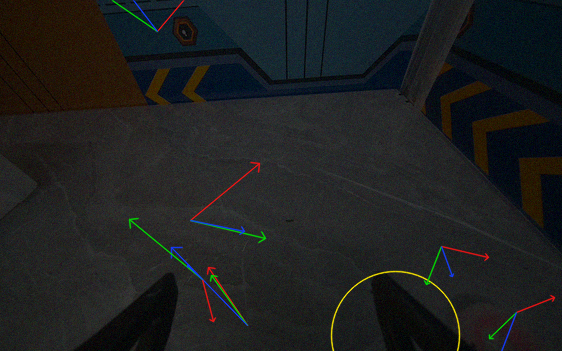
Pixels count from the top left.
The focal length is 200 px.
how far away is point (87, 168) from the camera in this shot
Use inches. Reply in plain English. The depth is 11.3 inches.
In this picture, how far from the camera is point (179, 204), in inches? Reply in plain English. 9.2 inches, roughly.
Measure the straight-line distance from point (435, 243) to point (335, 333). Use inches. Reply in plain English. Just about 4.9 inches.
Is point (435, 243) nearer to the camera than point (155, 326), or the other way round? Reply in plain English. Point (155, 326), by the look of it.
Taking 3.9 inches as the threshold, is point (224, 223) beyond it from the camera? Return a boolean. true
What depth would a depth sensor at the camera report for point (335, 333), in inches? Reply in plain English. Close to 5.7 inches.
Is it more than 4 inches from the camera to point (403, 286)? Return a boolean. true
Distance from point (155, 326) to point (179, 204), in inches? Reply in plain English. The distance is about 6.6 inches.
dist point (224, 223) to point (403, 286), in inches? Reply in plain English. That's roughly 6.8 inches.
